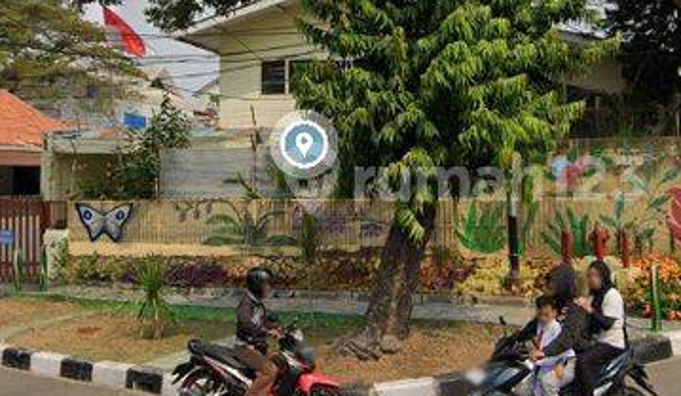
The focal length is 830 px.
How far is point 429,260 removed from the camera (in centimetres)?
1316

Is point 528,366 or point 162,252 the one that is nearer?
point 528,366

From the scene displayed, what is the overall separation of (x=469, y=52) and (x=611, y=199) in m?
7.22

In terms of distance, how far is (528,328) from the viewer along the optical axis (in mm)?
5743

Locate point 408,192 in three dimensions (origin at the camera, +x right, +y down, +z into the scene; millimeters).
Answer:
(651, -53, 7815)

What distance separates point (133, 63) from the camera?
2726 centimetres

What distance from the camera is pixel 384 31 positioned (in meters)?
7.81

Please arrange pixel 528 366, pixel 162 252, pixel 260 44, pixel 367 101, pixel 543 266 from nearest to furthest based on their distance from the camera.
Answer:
1. pixel 528 366
2. pixel 367 101
3. pixel 543 266
4. pixel 162 252
5. pixel 260 44

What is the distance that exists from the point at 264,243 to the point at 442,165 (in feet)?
24.8

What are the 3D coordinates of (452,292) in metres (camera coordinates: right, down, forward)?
(1.64, 1.38, 12.01)

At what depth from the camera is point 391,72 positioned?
7765 mm

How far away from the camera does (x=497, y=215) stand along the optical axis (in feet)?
45.1

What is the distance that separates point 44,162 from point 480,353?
13731mm

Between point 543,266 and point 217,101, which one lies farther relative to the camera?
point 217,101

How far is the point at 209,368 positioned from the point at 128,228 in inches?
379

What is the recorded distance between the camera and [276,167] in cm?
1635

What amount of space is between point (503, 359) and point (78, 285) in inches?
448

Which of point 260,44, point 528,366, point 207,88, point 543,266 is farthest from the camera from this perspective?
point 207,88

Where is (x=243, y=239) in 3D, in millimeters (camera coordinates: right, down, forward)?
(-1671, 736, 15169)

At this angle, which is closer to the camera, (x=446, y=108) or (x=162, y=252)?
(x=446, y=108)

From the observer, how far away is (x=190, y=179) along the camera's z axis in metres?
17.1

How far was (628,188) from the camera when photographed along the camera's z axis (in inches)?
528

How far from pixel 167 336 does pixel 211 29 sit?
10.9 metres
